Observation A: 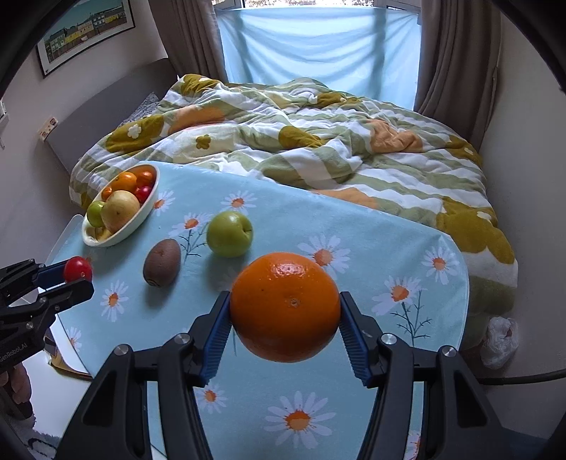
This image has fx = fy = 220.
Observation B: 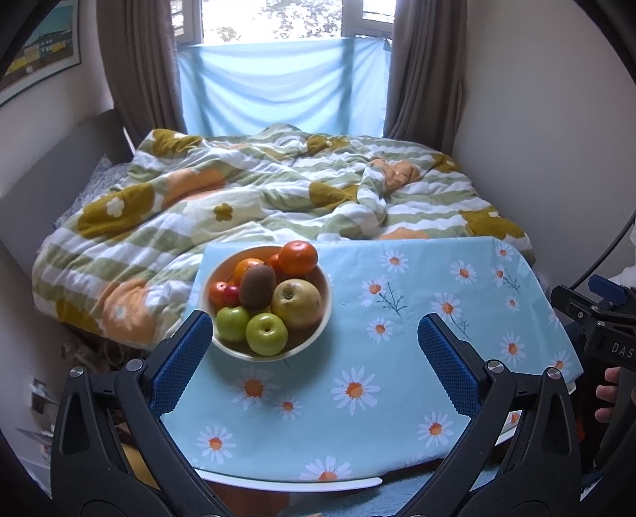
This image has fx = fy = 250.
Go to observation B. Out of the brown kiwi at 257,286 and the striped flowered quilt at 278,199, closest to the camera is the brown kiwi.
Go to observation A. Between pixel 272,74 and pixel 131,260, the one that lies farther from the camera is pixel 272,74.
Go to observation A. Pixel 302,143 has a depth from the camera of six hundred forty millimetres.
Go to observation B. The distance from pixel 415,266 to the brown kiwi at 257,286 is two hundred eighty-seven millimetres.
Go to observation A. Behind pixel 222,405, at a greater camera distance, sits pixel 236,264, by ninety millimetres.
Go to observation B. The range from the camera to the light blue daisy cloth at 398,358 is three hundred twelve millimetres.
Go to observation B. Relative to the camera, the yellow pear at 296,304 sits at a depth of three hundred two millimetres.
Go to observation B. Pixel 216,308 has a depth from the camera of three hundred fifty-four millimetres.
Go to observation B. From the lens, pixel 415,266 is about four hundred thirty-one millimetres away.
